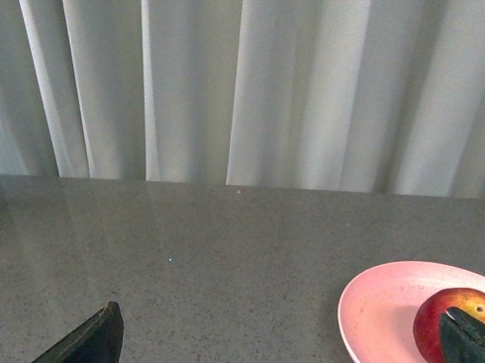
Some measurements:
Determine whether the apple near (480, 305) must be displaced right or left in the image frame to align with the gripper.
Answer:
left
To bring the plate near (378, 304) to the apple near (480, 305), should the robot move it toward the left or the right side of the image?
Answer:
right
